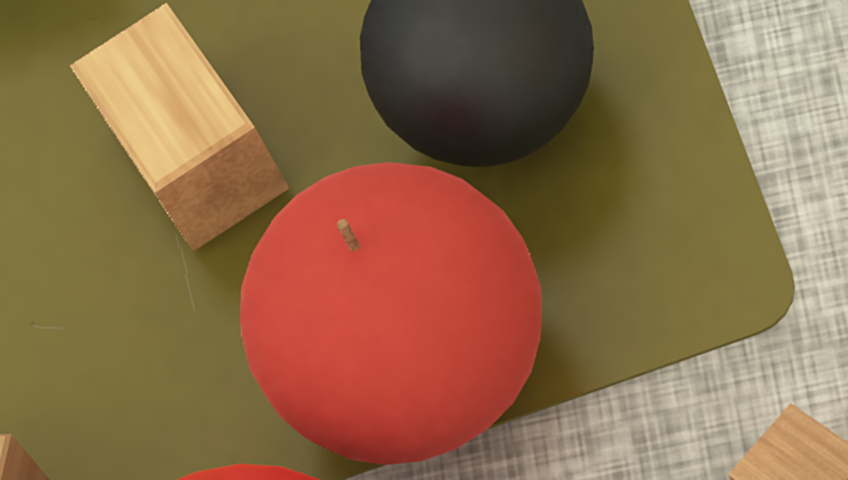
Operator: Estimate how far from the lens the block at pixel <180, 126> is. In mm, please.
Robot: It's 715 mm away.
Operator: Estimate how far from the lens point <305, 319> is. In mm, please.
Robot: It's 647 mm away.
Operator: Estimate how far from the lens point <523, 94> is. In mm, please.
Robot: It's 686 mm away.
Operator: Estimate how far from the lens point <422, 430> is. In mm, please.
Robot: It's 653 mm away.
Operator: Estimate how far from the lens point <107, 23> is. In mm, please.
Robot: It's 778 mm away.
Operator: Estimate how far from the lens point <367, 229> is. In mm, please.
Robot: It's 650 mm away.
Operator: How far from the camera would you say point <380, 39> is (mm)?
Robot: It's 693 mm away.
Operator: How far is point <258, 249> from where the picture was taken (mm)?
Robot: Roughly 667 mm from the viewpoint.
